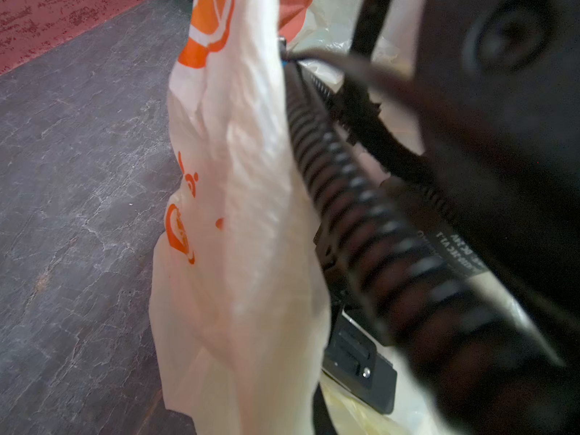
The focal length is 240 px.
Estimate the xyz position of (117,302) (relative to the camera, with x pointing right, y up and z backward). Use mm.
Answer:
(-173, -80, -248)

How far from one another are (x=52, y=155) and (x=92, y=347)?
0.251 m

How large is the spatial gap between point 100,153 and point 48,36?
302 mm

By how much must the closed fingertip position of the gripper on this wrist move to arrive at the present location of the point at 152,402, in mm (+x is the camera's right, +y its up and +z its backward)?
(-120, -99, -119)

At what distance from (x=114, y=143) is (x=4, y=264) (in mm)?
171

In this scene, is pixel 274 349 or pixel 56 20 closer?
pixel 274 349

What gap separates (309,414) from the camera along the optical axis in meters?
0.062

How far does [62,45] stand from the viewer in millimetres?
432

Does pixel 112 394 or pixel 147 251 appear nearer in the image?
pixel 112 394

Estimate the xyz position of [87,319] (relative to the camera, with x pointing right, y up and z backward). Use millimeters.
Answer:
(-198, -93, -241)

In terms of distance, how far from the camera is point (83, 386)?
218 millimetres

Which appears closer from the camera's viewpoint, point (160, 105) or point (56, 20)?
point (160, 105)

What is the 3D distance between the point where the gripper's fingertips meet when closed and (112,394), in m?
0.218

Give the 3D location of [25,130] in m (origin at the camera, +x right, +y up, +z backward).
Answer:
(-0.369, 0.113, -0.346)

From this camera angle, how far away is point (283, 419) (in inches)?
2.45

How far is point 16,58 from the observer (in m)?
0.419

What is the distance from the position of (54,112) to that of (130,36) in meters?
0.191

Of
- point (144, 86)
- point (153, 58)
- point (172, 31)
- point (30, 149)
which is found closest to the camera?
point (30, 149)

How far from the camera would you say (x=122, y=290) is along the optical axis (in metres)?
0.253

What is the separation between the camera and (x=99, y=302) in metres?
0.249

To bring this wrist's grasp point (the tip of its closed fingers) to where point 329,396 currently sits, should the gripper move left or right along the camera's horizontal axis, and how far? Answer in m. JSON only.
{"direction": "right", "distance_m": 0.026}

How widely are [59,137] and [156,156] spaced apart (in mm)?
143

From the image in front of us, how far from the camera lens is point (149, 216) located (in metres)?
0.291

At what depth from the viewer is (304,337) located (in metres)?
0.061

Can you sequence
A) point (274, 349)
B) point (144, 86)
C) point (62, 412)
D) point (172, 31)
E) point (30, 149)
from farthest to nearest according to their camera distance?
point (172, 31)
point (144, 86)
point (30, 149)
point (62, 412)
point (274, 349)

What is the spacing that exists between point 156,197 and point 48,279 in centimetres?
12.8

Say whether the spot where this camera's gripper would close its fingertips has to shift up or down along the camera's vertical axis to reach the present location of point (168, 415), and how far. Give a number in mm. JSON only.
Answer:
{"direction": "down", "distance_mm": 107}
